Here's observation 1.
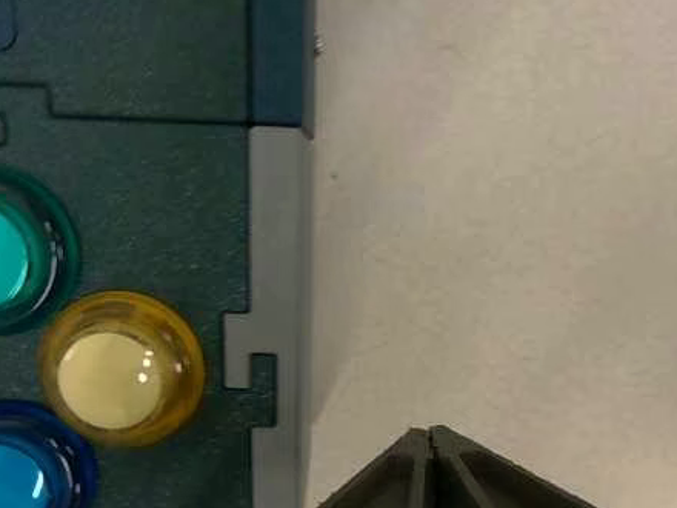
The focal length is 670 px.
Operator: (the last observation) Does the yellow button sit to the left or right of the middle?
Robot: left
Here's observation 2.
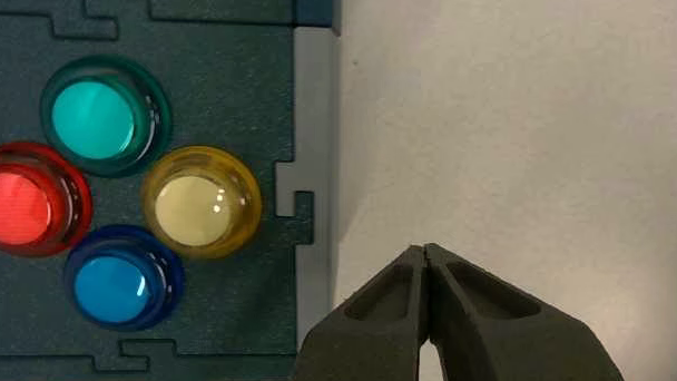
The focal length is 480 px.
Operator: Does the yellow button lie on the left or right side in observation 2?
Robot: left
